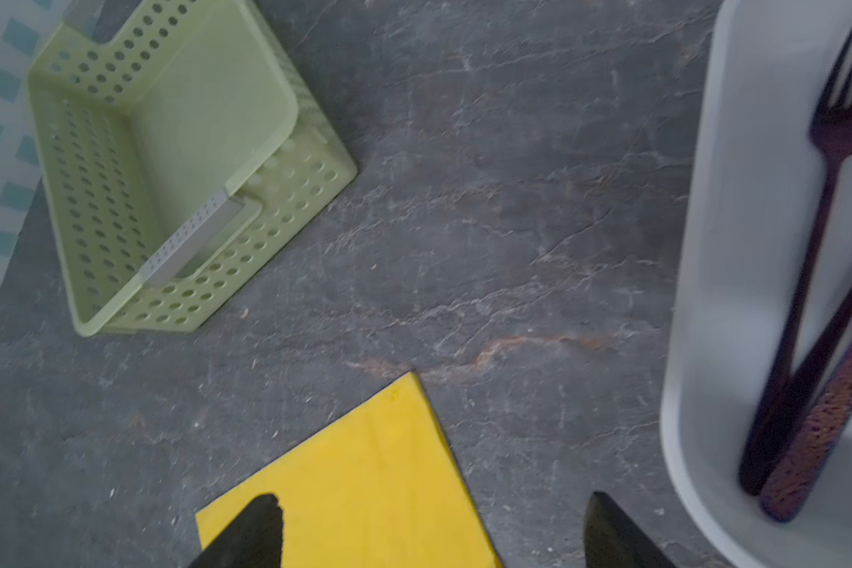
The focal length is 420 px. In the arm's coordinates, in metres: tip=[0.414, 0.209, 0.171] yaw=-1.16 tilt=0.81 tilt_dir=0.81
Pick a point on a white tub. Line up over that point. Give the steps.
White tub: at (754, 117)
Spot straight below the gripper: (534, 452)
Error right in the picture: about 0.127 m
Error up in the picture: about 0.159 m
Picture right, in the arm's axes = (cos(yaw), sin(yaw)) = (cos(-1.16), sin(-1.16)) = (0.399, -0.917)
Picture up, in the arm's axes = (-sin(yaw), cos(yaw)) = (0.917, 0.399)
Move = error right * picture right + error up * picture up = 0.127 * (0.399, -0.917) + 0.159 * (0.917, 0.399) = (0.196, -0.053) m
Goal = tip + move = (0.414, 0.209) + (0.196, -0.053) = (0.610, 0.156) m
Length of the move = sqrt(0.196^2 + (-0.053)^2) = 0.203 m
Lined up to begin with (within 0.02 m)? 0.203 >= 0.02, so no
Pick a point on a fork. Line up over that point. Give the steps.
Fork: at (824, 202)
Spot straight below the gripper: (534, 452)
Error right in the picture: about 0.146 m
Error up in the picture: about 0.110 m
Picture right, in the arm's axes = (cos(yaw), sin(yaw)) = (cos(-1.16), sin(-1.16)) = (0.399, -0.917)
Picture up, in the arm's axes = (-sin(yaw), cos(yaw)) = (0.917, 0.399)
Move = error right * picture right + error up * picture up = 0.146 * (0.399, -0.917) + 0.110 * (0.917, 0.399) = (0.159, -0.090) m
Goal = tip + move = (0.414, 0.209) + (0.159, -0.090) = (0.573, 0.119) m
Length of the move = sqrt(0.159^2 + (-0.090)^2) = 0.183 m
Lined up to begin with (within 0.02 m)? 0.183 >= 0.02, so no
